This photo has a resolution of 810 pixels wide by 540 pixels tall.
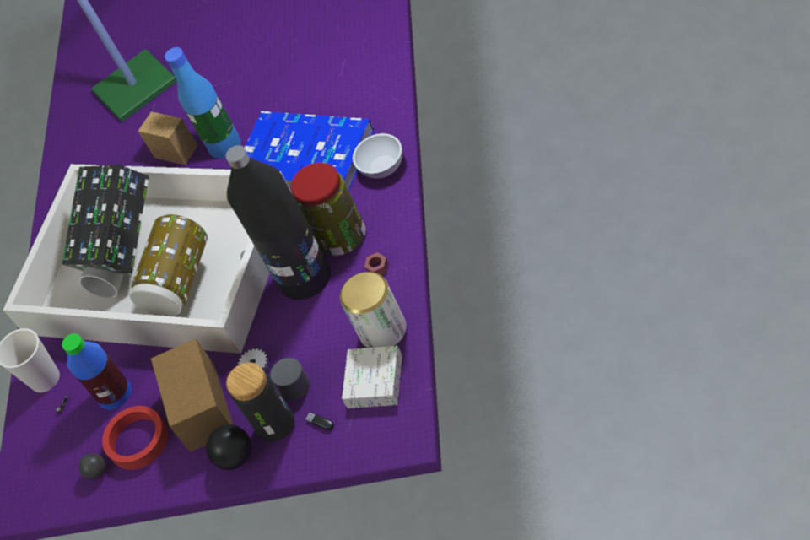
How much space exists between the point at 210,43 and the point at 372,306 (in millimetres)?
821

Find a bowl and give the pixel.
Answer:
(378, 155)

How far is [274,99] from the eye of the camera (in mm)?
2538

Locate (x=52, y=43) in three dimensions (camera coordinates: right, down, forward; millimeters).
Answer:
(-1038, -668, 4233)

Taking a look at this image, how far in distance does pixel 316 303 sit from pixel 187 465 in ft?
1.057

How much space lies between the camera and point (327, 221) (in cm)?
221.7

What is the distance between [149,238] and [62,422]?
318mm

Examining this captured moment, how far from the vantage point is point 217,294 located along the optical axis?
2310 mm

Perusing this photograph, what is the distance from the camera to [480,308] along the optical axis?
327.8 cm

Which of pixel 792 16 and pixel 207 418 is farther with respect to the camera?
pixel 792 16

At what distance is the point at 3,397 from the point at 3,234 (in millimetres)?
530

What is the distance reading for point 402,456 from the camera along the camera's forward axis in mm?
2049

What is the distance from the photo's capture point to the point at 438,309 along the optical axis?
3308 mm

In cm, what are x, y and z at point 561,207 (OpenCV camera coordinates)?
(36.9, -14.6, 338.3)

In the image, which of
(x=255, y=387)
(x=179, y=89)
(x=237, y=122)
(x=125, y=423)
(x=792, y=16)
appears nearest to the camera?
(x=255, y=387)

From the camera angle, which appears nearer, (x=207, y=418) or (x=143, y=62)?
(x=207, y=418)

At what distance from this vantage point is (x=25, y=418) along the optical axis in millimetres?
2271

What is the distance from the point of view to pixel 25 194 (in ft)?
12.770
